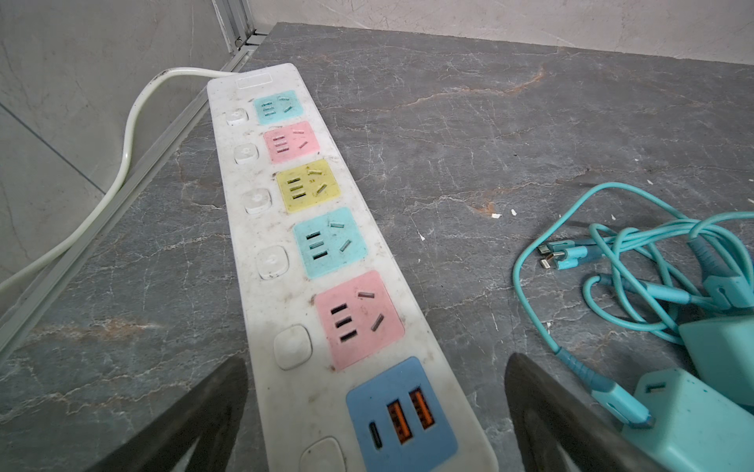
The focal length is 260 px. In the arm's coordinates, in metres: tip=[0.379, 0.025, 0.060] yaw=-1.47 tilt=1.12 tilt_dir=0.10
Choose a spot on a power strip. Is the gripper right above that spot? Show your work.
Power strip: pixel (362, 399)
Spot straight below the gripper: (375, 386)
Error right in the image ≈ -0.005 m
Error up in the image ≈ -0.003 m
Image right, in the arm's axes = (cos(yaw), sin(yaw)) = (cos(-1.47), sin(-1.47)) = (0.101, -0.995)
Image up, in the arm's axes = (-sin(yaw), cos(yaw)) = (0.995, 0.101)
Move = error right × image right + error up × image up = -0.005 × (0.101, -0.995) + (-0.003) × (0.995, 0.101) = (-0.003, 0.005) m
New position = tip + move = (0.379, 0.025) + (-0.003, 0.005) = (0.376, 0.030) m
Distance to move = √((-0.003)² + 0.005²) = 0.006 m
Lined up (within 0.02 m)? 0.006 < 0.02, so yes
